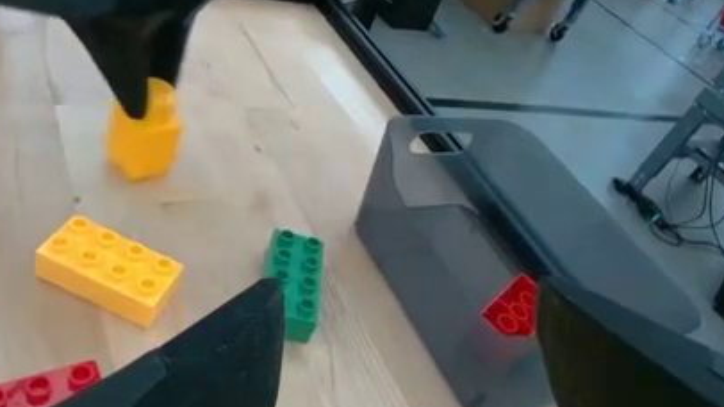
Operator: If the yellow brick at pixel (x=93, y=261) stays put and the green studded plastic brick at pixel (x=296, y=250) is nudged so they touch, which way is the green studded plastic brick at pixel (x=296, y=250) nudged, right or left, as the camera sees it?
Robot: left
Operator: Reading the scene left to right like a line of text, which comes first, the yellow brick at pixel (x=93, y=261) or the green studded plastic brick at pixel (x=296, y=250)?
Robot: the yellow brick
